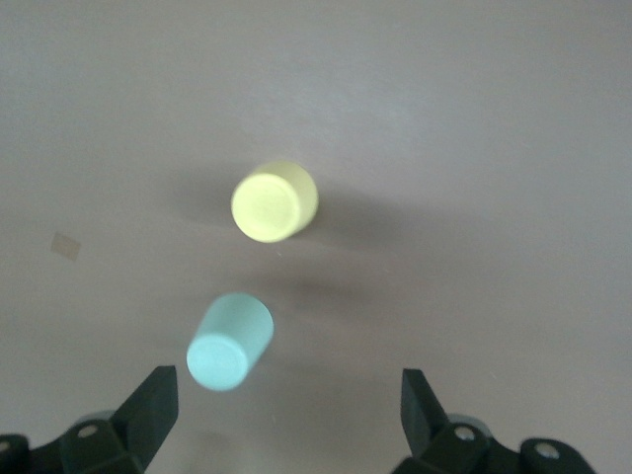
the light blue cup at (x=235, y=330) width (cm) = 6.3
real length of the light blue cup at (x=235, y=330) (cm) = 10.0
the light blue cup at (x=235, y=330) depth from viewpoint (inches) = 13.8
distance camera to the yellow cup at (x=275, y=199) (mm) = 309
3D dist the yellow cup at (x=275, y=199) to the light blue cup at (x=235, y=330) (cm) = 13.0
